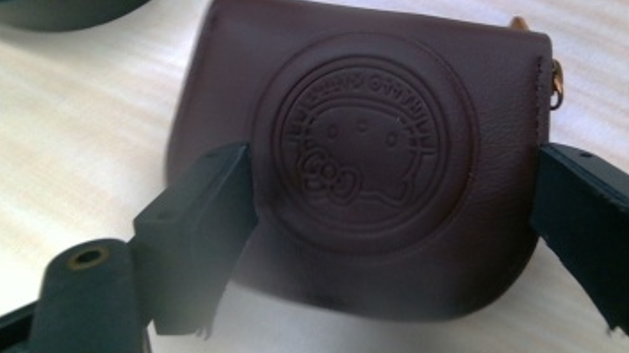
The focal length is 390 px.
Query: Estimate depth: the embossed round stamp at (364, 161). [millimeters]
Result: Depth: 108mm.
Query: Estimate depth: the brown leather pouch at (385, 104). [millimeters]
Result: Depth: 106mm.
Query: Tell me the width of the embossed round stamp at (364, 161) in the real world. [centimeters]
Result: Best guess: 6.1cm.
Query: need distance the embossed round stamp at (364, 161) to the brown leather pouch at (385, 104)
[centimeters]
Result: Looks like 1.7cm.
